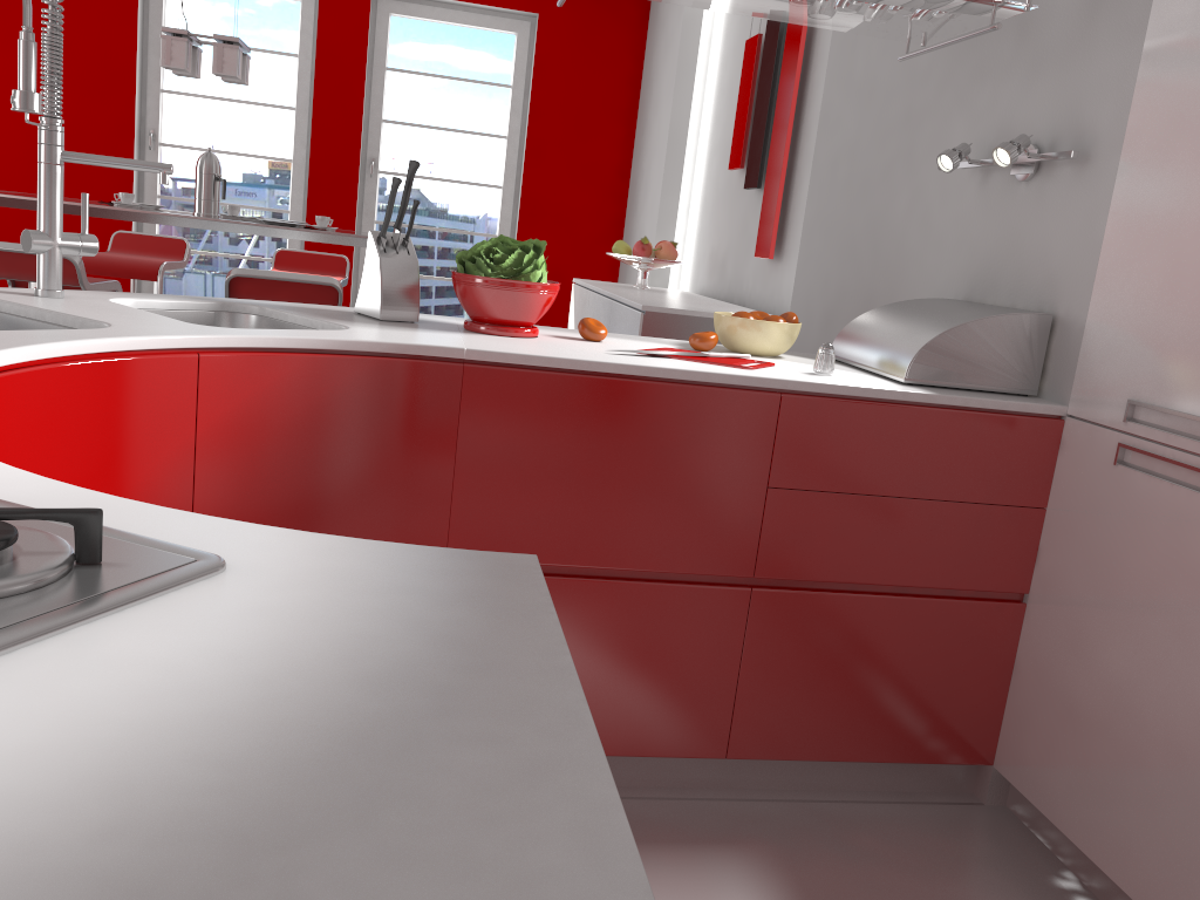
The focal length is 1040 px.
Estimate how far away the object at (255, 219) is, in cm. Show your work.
Opposite edges: (230, 217), (288, 219)
True span ~ 25.3 cm
Span in the image = sqrt((288 - 230)**2 + (219 - 217)**2) = 58 px
Depth = focal length * true span / span in the image = 1040 * 25.3 / 58 = 453.7 cm
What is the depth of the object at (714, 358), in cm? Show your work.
Opposite edges: (642, 349), (771, 366)
True span ~ 27.0 cm
Span in the image = sqrt((771 - 642)**2 + (366 - 349)**2) = 130 px
Depth = focal length * true span / span in the image = 1040 * 27.0 / 130 = 216.0 cm
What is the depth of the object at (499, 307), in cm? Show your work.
Opposite edges: (451, 277), (559, 289)
True span ~ 22.8 cm
Span in the image = sqrt((559 - 451)**2 + (289 - 277)**2) = 109 px
Depth = focal length * true span / span in the image = 1040 * 22.8 / 109 = 217.5 cm
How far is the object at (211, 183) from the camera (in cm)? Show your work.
Opposite edges: (211, 148), (208, 217)
True span ~ 29.6 cm
Span in the image = sqrt((211 - 208)**2 + (217 - 148)**2) = 69 px
Depth = focal length * true span / span in the image = 1040 * 29.6 / 69 = 446.1 cm
